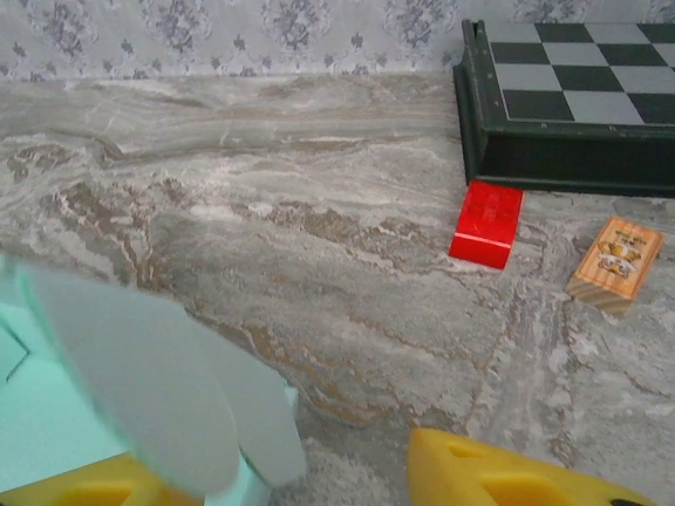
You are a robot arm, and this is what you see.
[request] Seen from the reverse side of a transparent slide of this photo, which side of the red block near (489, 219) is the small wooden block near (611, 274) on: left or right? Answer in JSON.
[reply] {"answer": "left"}
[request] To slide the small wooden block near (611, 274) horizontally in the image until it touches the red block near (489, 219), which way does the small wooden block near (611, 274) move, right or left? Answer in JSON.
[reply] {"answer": "left"}
